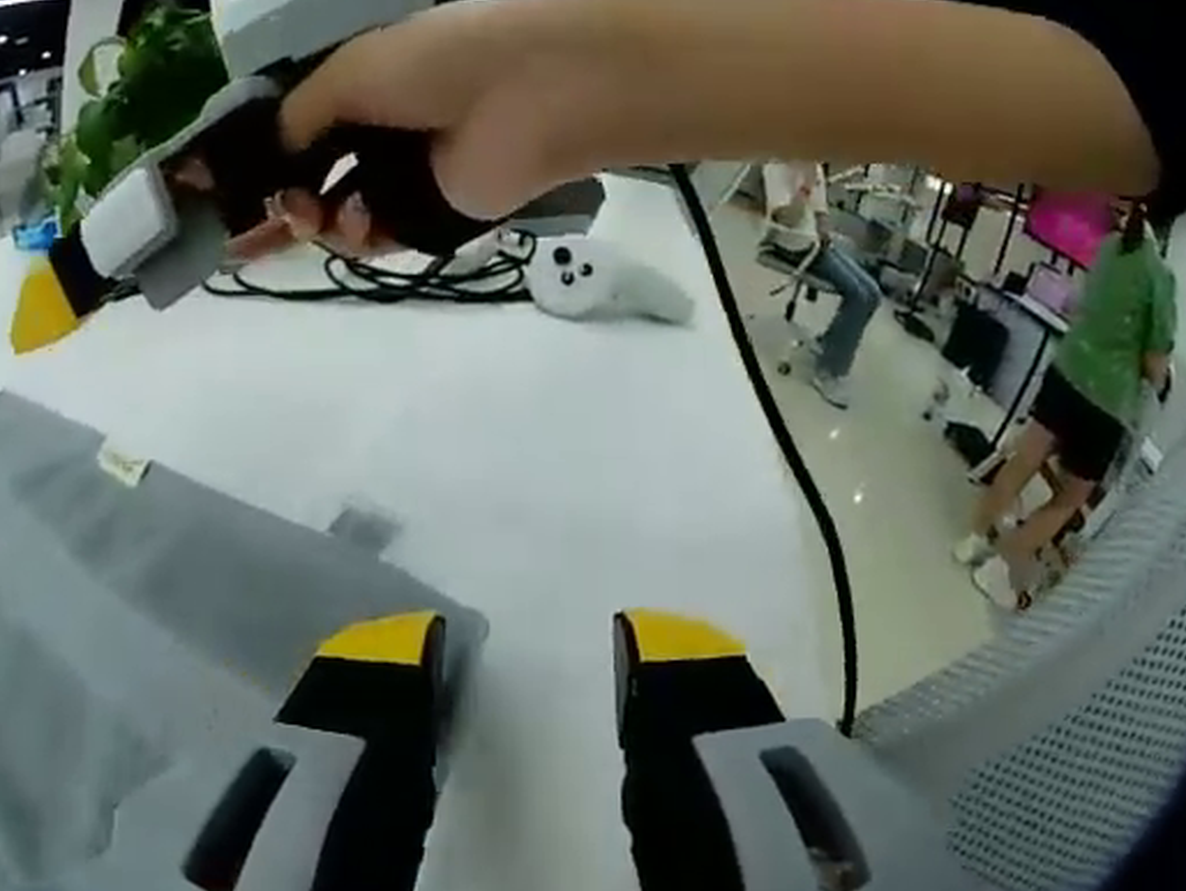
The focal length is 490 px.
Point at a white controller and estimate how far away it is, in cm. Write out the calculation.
Location: (582, 280)
Endpoints: (526, 275), (674, 282)
Size in pixels = sqrt((674 - 526)^2 + (282 - 275)^2) = 148 px
Actual size: about 12.0 cm
Distance = focal length * actual size / size in pixels = 490 * 12.0 / 148 = 39.7 cm
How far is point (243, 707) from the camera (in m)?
0.10
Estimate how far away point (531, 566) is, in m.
0.17
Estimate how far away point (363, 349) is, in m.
0.28
